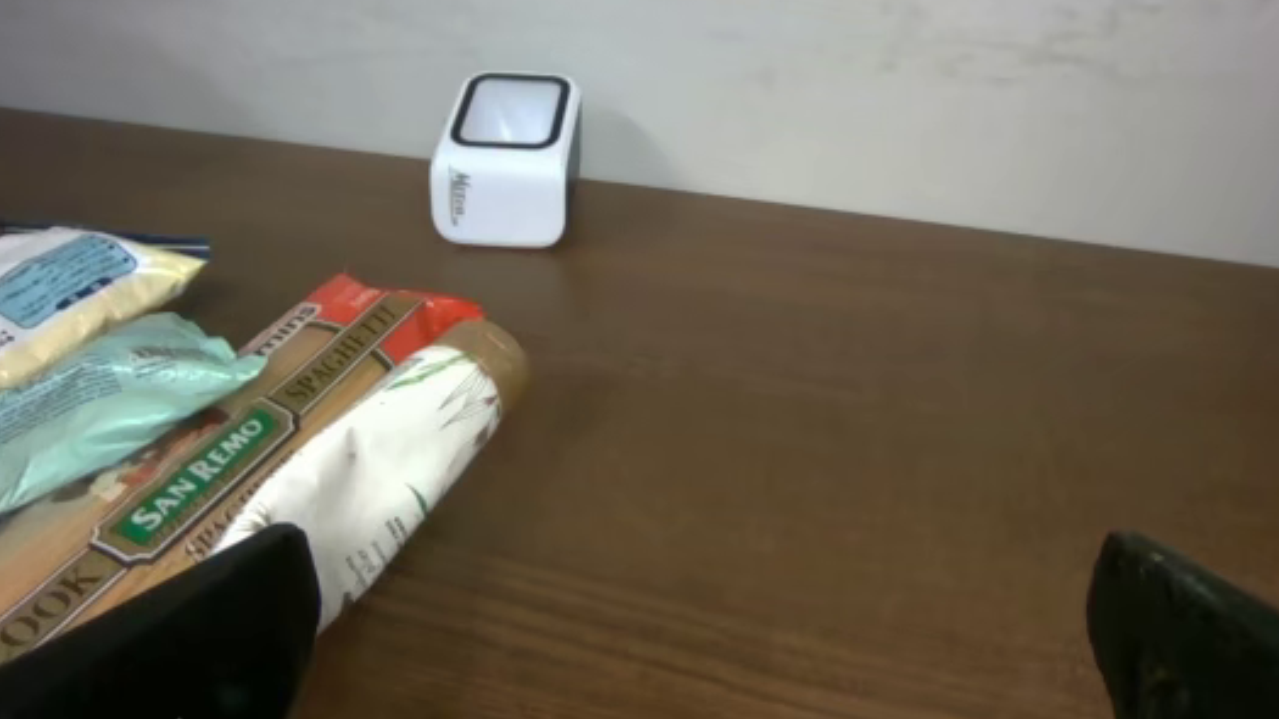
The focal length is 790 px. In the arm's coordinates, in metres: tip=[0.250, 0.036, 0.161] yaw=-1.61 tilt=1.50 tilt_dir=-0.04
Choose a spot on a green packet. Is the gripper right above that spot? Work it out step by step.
Green packet: at (20, 439)
Where the gripper would land: below the picture
Offset right in the picture ≈ -0.235 m
Offset up in the picture ≈ 0.145 m
Picture right, in the arm's axes = (cos(yaw), sin(yaw)) = (cos(-1.61), sin(-1.61)) = (-0.039, -0.999)
Picture up, in the arm's axes = (-sin(yaw), cos(yaw)) = (0.999, -0.039)
Move = offset right × picture right + offset up × picture up = -0.235 × (-0.039, -0.999) + 0.145 × (0.999, -0.039) = (0.154, 0.229) m
Goal = tip + move = (0.250, 0.036) + (0.154, 0.229) = (0.404, 0.265) m
Length of the move = √(0.154² + 0.229²) = 0.276 m
Lined up (within 0.02 m)? 0.276 ≥ 0.02, so no
